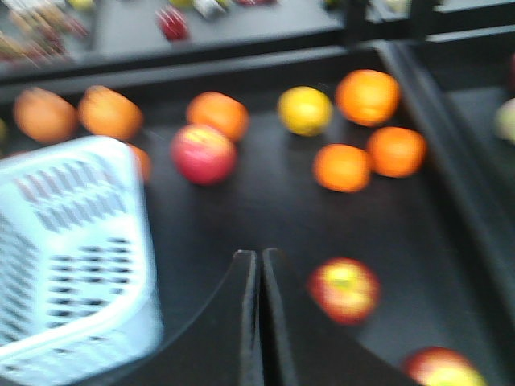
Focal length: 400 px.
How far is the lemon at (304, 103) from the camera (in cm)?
69.4
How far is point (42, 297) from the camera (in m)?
0.55
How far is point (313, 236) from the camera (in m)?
0.57
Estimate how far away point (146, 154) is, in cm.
74.6
